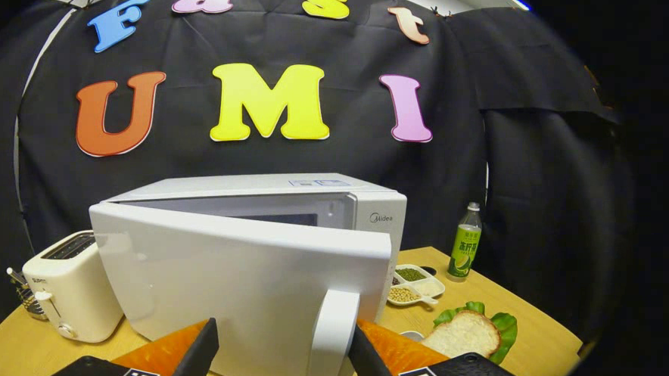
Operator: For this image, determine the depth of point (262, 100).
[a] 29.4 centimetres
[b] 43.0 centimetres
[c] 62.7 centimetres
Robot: [c] 62.7 centimetres
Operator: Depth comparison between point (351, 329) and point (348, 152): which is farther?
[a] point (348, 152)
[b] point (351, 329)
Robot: [a] point (348, 152)
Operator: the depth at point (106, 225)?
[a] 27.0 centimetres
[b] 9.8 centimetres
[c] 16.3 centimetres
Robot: [c] 16.3 centimetres
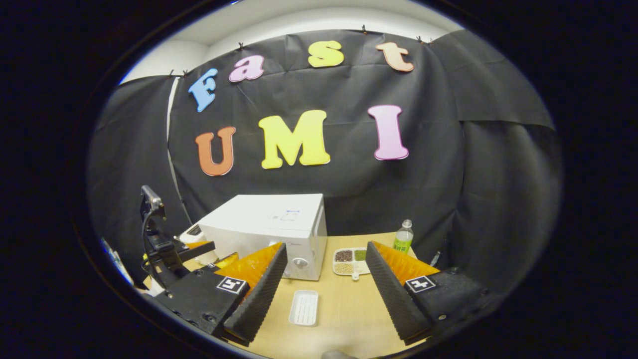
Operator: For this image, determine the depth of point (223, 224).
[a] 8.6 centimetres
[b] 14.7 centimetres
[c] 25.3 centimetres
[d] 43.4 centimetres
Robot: [d] 43.4 centimetres
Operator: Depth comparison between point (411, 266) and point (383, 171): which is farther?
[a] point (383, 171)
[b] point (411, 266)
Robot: [a] point (383, 171)
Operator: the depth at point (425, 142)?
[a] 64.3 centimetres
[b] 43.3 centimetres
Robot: [a] 64.3 centimetres
